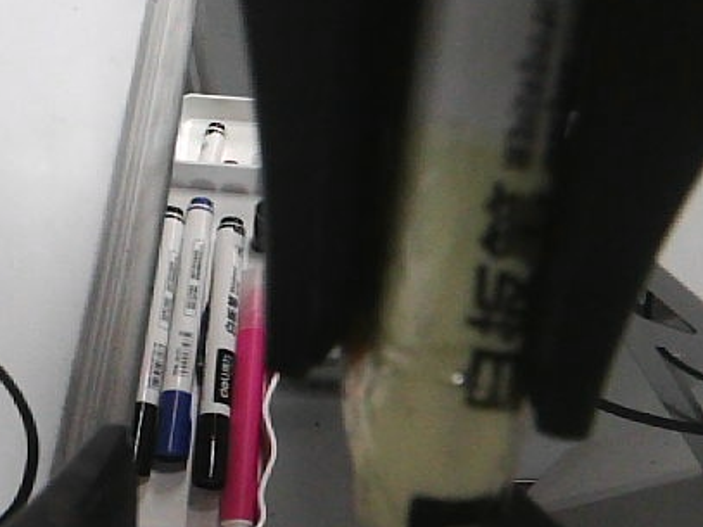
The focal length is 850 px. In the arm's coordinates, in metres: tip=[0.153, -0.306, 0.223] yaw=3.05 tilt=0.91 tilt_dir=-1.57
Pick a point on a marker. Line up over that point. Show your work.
Marker: at (482, 211)
Spot straight below the gripper: (274, 487)
Gap right in the picture ≈ 0.022 m
Gap up in the picture ≈ 0.009 m
Picture right, in the arm's axes = (cos(yaw), sin(yaw)) = (cos(3.05), sin(3.05)) = (-0.996, 0.091)
Picture up, in the arm's axes = (-sin(yaw), cos(yaw)) = (-0.091, -0.996)
Move = gap right × picture right + gap up × picture up = 0.022 × (-0.996, 0.091) + 0.009 × (-0.091, -0.996) = (-0.023, -0.007) m
New position = tip + move = (0.153, -0.306) + (-0.023, -0.007) = (0.130, -0.313) m
Distance to move = √((-0.023)² + (-0.007)²) = 0.024 m
Lined up before the move (within 0.02 m)? 0.024 ≥ 0.02, so no
